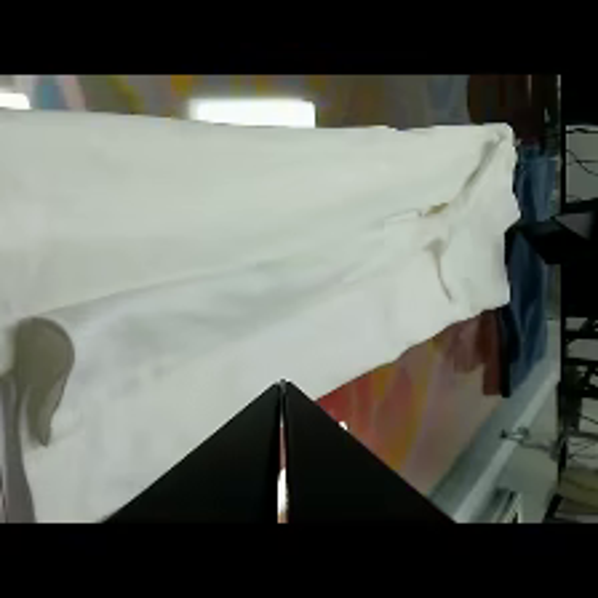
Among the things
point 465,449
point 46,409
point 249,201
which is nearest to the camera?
point 46,409

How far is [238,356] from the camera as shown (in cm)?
39.1

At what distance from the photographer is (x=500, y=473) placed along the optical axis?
0.941 meters

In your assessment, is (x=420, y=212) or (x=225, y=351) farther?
(x=420, y=212)

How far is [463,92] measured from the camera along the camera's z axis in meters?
0.678

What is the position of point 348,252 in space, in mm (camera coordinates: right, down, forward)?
(54, -44, 493)

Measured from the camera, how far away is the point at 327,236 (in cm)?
46.5

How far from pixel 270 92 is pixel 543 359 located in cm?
88.1

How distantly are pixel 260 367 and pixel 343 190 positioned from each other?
15.5 cm

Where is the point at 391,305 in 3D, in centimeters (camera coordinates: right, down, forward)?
(9.9, -0.3, 56.7)

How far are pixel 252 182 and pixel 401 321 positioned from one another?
25.1cm

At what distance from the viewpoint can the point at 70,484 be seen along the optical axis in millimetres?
294

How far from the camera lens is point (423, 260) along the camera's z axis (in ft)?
2.033

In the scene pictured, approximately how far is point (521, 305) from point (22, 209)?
775 millimetres

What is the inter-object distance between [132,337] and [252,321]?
0.099 metres

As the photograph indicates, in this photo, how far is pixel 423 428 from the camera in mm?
733

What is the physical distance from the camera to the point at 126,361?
12.43 inches

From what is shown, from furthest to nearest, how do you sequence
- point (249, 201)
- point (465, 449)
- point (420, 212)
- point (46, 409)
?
point (465, 449) → point (420, 212) → point (249, 201) → point (46, 409)

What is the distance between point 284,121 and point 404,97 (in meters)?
0.190

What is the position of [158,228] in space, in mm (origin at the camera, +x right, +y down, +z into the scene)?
(-62, -42, 330)

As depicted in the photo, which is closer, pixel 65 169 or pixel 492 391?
pixel 65 169

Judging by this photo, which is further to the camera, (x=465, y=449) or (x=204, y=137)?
(x=465, y=449)

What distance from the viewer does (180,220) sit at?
343mm
